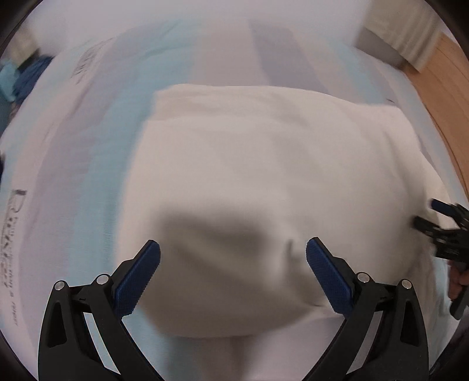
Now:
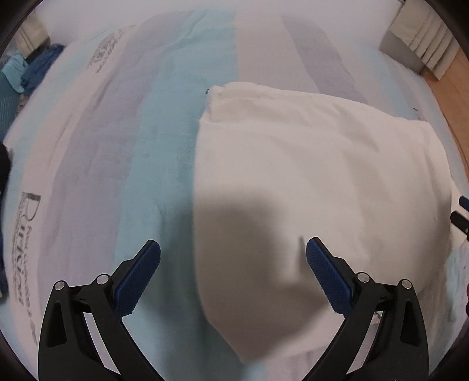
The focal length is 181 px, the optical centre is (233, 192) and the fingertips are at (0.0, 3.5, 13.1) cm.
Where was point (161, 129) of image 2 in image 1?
[121, 131]
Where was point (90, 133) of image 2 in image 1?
[67, 138]
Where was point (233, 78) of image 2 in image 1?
[182, 81]
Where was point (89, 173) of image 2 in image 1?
[62, 172]
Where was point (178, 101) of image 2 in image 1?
[136, 106]
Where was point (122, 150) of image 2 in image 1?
[88, 151]
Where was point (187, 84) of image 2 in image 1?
[145, 90]
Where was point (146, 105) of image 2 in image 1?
[111, 111]
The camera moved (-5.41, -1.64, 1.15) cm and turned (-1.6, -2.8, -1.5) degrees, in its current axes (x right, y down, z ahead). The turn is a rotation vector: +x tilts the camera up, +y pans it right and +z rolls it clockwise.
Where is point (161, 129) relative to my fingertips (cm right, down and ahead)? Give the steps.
Match in image 1: (121, 131)
Lens distortion: too large to triangulate
Depth by eye ≈ 18.2 cm
Right of the camera ≈ -8.1 cm
Down from the camera ≈ -7.1 cm
From the fingertips = (right, down, depth) - fingertips = (-8.1, -7.1, 18.2) - (0.0, 3.5, 13.1) = (-8.1, -10.6, 5.1) cm
Between the fingers? no
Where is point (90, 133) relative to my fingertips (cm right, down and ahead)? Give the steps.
Match in image 1: (67, 138)
Lens distortion: too large to triangulate
Depth by eye ≈ 17.7 cm
Right of the camera ≈ -19.4 cm
Down from the camera ≈ -7.9 cm
From the fingertips = (right, down, depth) - fingertips = (-19.4, -7.9, 17.7) - (0.0, 3.5, 13.1) = (-19.4, -11.4, 4.6) cm
Between the fingers? no
